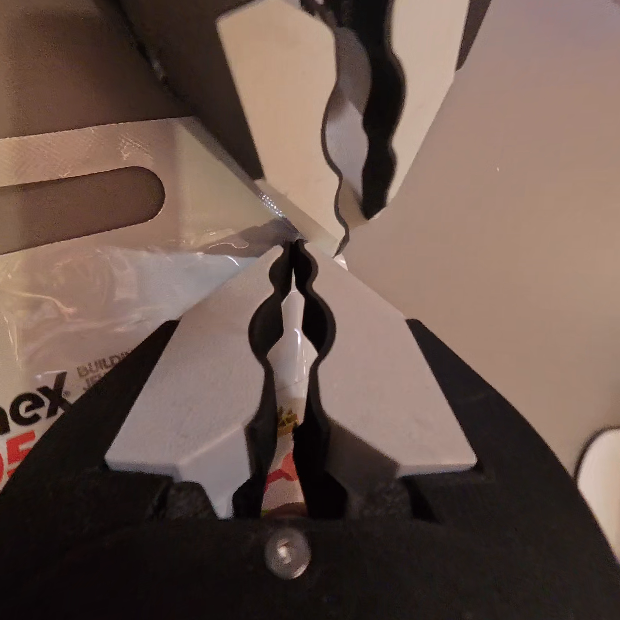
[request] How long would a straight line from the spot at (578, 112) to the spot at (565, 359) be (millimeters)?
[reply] 146 mm
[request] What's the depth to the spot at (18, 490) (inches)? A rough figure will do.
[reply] 2 in
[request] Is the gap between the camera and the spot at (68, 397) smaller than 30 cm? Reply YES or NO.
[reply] YES
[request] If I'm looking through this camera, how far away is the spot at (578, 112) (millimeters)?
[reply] 228 mm
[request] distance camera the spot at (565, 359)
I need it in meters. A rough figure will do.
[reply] 0.24 m
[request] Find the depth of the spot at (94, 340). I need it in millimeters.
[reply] 129 mm
